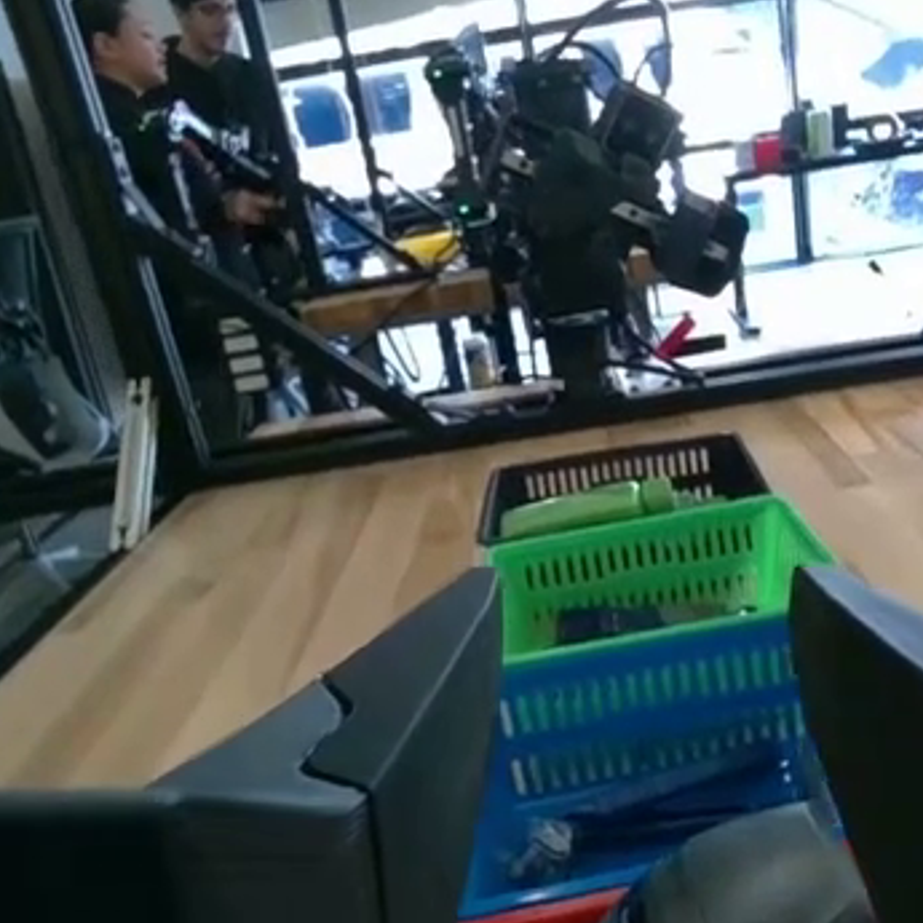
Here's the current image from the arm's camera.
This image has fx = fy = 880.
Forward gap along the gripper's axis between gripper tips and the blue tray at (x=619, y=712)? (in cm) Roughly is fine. 19 centimeters more.
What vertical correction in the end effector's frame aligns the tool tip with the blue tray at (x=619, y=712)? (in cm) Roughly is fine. Go 15 centimeters down.
